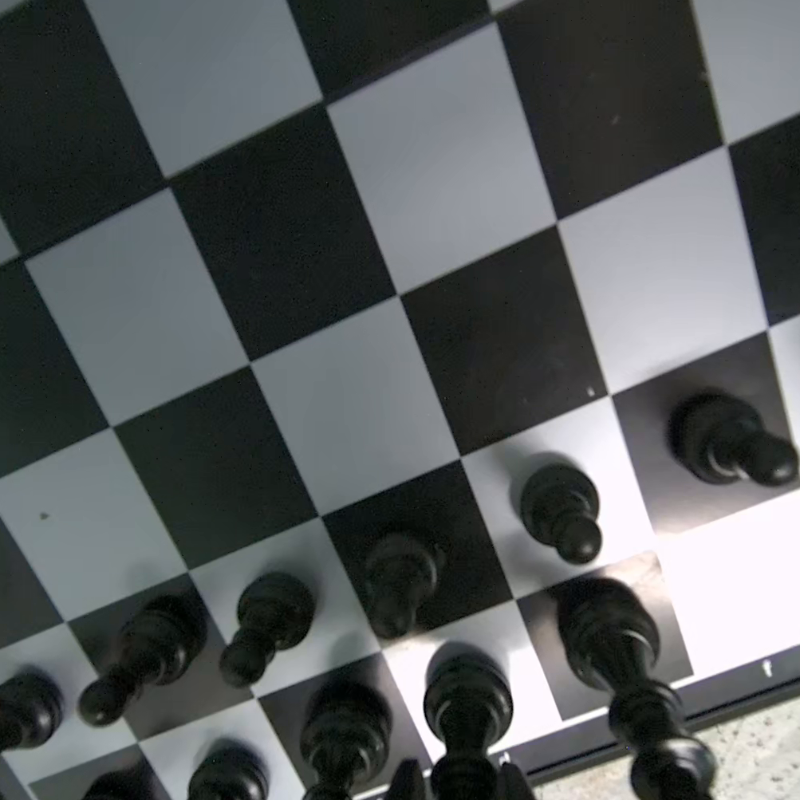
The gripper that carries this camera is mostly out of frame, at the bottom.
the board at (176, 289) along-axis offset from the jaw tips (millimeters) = 45
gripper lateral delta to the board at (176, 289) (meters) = left 0.051
